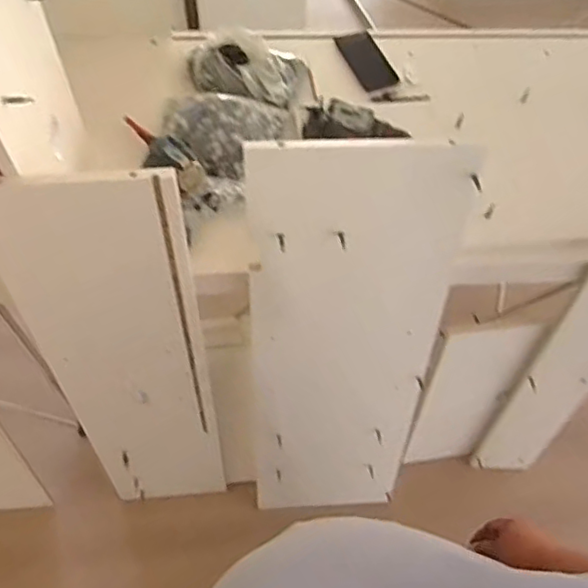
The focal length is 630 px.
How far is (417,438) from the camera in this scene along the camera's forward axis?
1616mm

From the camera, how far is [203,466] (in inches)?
56.51

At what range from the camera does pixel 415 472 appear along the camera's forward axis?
5.390ft

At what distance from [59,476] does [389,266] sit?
1.041m

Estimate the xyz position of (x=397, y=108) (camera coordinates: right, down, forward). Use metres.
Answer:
(0.198, -0.354, 1.194)

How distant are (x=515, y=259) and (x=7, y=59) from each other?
0.891 meters

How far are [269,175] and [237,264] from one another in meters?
0.190

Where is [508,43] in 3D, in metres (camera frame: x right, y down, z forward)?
(0.446, -0.520, 1.299)

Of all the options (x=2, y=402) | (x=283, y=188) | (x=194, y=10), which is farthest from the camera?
(x=194, y=10)

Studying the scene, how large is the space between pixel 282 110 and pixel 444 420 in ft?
2.857

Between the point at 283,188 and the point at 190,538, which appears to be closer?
the point at 283,188

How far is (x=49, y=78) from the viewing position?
0.885 meters

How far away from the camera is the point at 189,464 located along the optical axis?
1424 millimetres

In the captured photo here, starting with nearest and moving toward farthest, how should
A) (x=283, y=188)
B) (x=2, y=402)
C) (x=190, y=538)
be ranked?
1. (x=283, y=188)
2. (x=2, y=402)
3. (x=190, y=538)

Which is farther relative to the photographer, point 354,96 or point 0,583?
point 0,583

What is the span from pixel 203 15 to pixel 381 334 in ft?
5.109

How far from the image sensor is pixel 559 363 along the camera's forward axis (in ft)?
5.664

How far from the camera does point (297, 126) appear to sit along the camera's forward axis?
1.121m

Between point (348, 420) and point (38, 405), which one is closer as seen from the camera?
point (348, 420)

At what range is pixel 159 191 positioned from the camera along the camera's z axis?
777 millimetres

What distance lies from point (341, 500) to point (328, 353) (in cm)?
54.4

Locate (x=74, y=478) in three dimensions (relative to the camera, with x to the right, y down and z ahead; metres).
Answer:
(-0.546, 0.459, 1.554)

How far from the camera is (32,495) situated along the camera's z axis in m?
1.522
